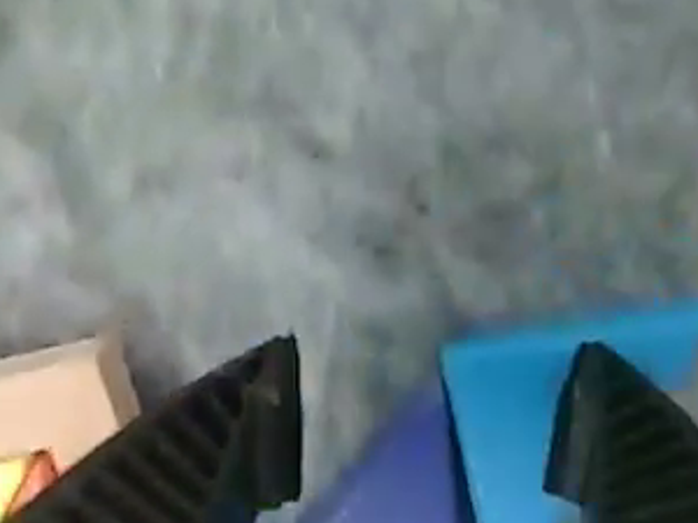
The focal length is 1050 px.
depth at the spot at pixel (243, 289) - 0.139 m
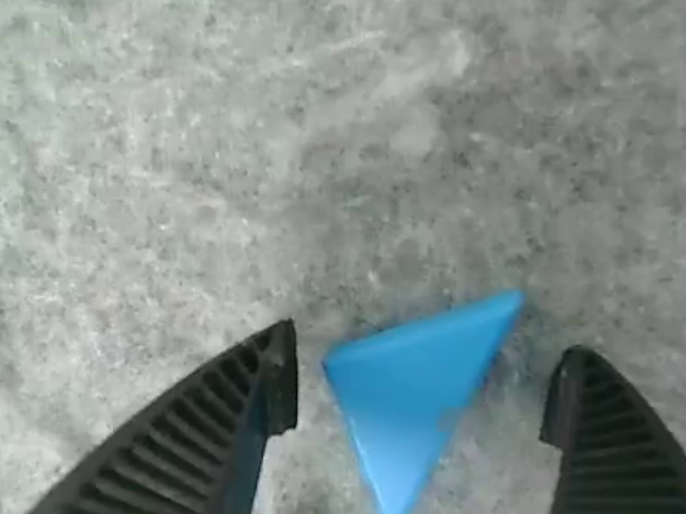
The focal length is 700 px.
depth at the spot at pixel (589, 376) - 0.109 m
